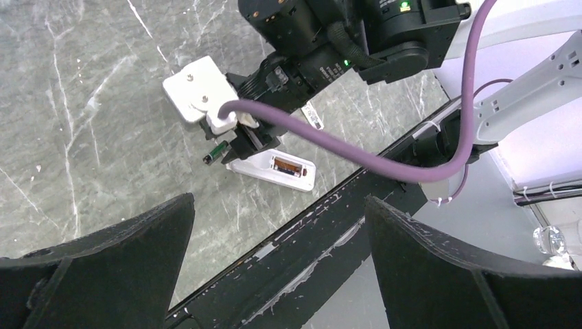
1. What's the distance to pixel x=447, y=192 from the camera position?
61.7 cm.
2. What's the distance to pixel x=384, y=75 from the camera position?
25.7 cm.
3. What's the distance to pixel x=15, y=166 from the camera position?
31.0 cm.
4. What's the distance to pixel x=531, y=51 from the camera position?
63.1 cm.
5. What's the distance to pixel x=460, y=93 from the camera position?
77.9 cm.
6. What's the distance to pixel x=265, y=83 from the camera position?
27.7 cm.
